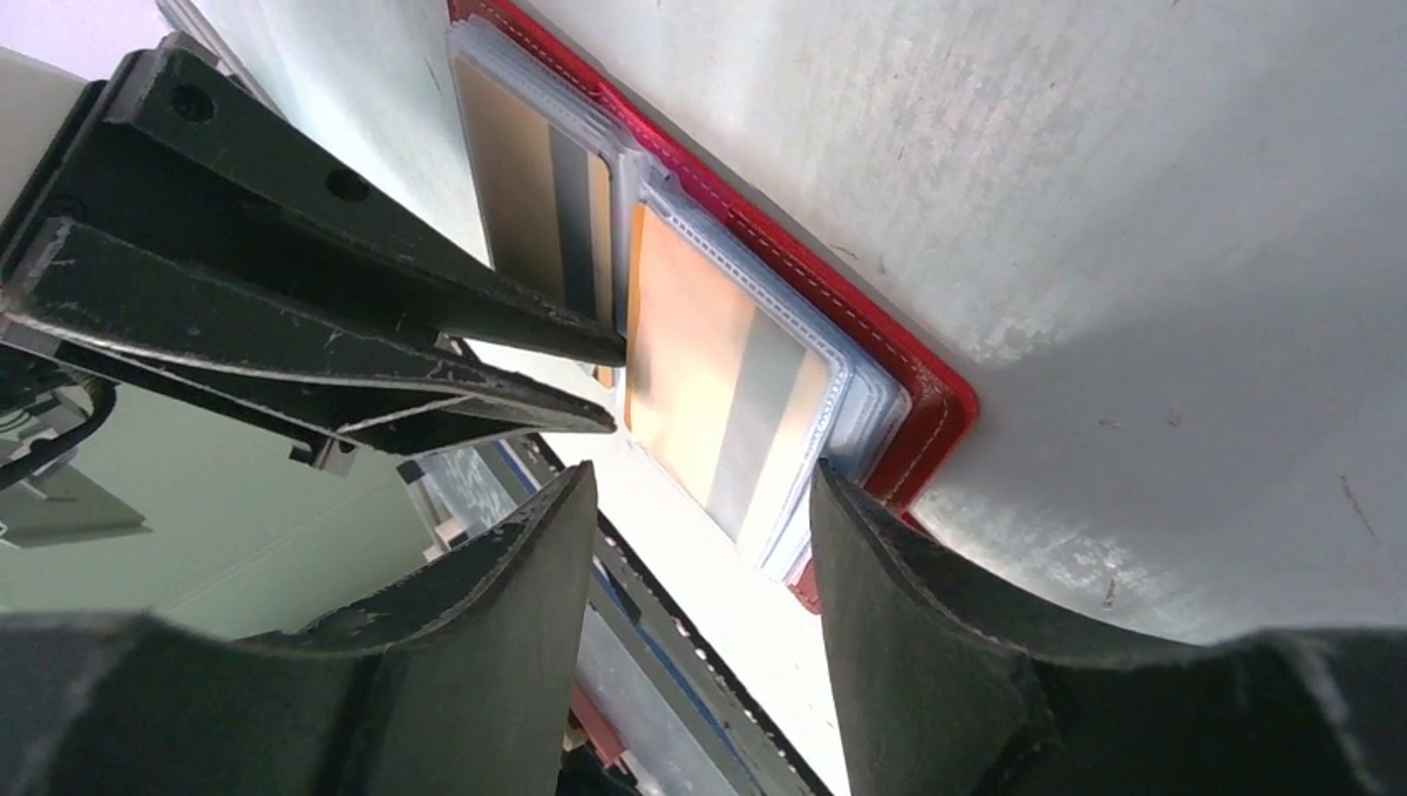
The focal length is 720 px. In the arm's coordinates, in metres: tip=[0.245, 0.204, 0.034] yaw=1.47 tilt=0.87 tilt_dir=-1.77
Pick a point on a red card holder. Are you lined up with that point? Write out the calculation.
Red card holder: at (939, 418)
Where the gripper would land if lowered vertically: (756, 442)
Error right in the image ~ 0.034 m
Error up in the image ~ 0.033 m
Image right, in the arm's axes = (cos(yaw), sin(yaw)) = (cos(1.47), sin(1.47)) = (0.101, 0.995)
Image up, in the arm's axes = (-sin(yaw), cos(yaw)) = (-0.995, 0.101)
Move = error right * image right + error up * image up = 0.034 * (0.101, 0.995) + 0.033 * (-0.995, 0.101) = (-0.029, 0.037) m
New position = tip + move = (0.245, 0.204) + (-0.029, 0.037) = (0.216, 0.241) m
Length of the move = sqrt((-0.029)**2 + 0.037**2) = 0.047 m
Lined up (within 0.02 m)? 0.047 >= 0.02, so no
